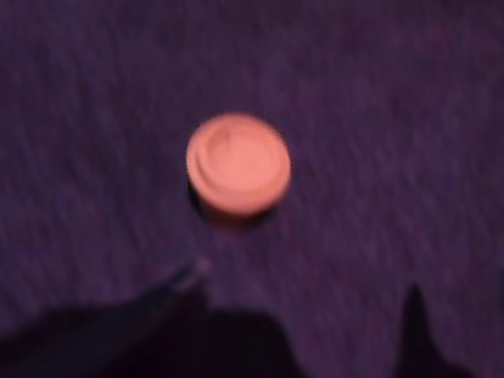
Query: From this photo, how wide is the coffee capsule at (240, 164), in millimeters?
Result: Around 30mm
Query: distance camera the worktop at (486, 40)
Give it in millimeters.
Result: Around 265mm
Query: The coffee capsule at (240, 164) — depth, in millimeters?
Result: Around 160mm
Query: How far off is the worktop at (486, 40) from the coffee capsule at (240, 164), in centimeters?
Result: Around 15.7cm
